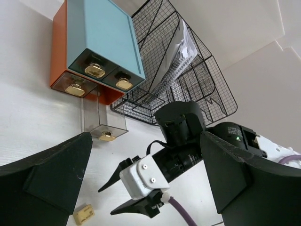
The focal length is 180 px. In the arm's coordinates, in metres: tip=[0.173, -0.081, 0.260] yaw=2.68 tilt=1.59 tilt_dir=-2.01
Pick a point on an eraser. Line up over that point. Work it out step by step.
Eraser: pixel (83, 214)
Going straight down, the gripper lands at: (22, 200)
Gap right in the picture ≈ 0.102 m
Gap up in the picture ≈ -0.005 m
Picture right, in the arm's axes = (cos(yaw), sin(yaw)) = (cos(2.68), sin(2.68)) = (-0.895, 0.445)
Picture up, in the arm's axes = (-sin(yaw), cos(yaw)) = (-0.445, -0.895)
Move = gap right · picture right + gap up · picture up = 0.102 · (-0.895, 0.445) + (-0.005) · (-0.445, -0.895) = (-0.089, 0.050) m
Target = tip + move = (0.173, -0.081) + (-0.089, 0.050) = (0.084, -0.031) m
Length of the move = √((-0.089)² + 0.050²) = 0.102 m
Lined up before moving (within 0.02 m)? 0.102 ≥ 0.02, so no
